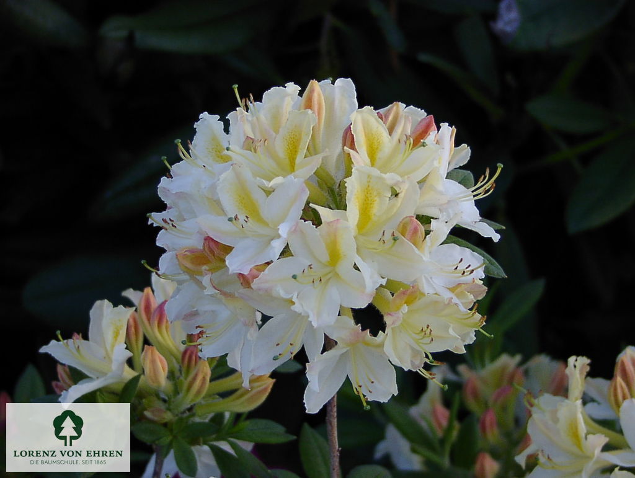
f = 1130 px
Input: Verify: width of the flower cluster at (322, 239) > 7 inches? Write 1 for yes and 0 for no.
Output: 0
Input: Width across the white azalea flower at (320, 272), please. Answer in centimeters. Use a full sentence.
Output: The width across the white azalea flower at (320, 272) works out to 4.5 centimeters.
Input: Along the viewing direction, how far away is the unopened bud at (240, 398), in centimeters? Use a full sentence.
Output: The unopened bud at (240, 398) lies at roughly 53.5 centimeters from the camera.
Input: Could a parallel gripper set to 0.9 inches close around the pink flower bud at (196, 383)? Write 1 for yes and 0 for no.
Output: 1
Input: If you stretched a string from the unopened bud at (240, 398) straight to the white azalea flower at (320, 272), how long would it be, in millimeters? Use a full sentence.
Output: The Euclidean distance from the unopened bud at (240, 398) to the white azalea flower at (320, 272) measures 97 millimeters.
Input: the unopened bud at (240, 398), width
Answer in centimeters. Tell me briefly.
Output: For the unopened bud at (240, 398), the width is 1.1 centimeters.
